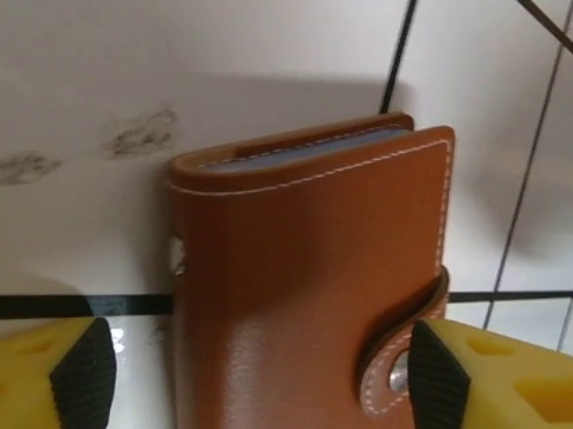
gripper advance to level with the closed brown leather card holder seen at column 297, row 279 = 1 cm
